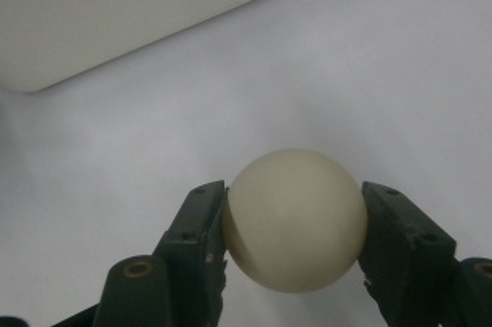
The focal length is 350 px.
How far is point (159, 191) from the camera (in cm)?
20.2
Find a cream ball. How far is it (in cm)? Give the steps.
Pixel: (295, 222)
Edges: (295, 149), (295, 292)
Span in pixels = 292 - 149 = 143 px
Physical span ≈ 3.3 cm
Depth = focal length × physical span / span in pixels = 350 × 3.3 / 143 = 8.1 cm
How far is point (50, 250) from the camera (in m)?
0.189
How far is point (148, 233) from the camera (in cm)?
19.5
